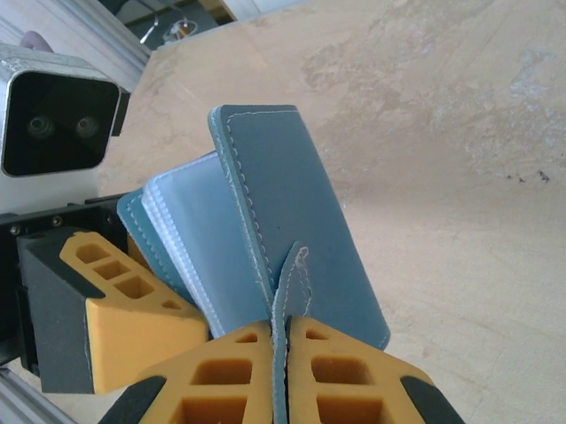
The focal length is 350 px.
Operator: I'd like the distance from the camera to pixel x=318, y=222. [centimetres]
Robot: 13.0 cm
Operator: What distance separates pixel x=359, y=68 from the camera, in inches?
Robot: 18.2 in
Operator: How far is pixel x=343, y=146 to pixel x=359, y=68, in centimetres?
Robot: 12.0 cm
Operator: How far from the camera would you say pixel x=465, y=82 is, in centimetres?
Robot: 37.6 cm
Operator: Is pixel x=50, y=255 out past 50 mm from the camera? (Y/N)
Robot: Y
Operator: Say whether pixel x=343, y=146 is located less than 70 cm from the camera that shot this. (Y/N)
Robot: Y
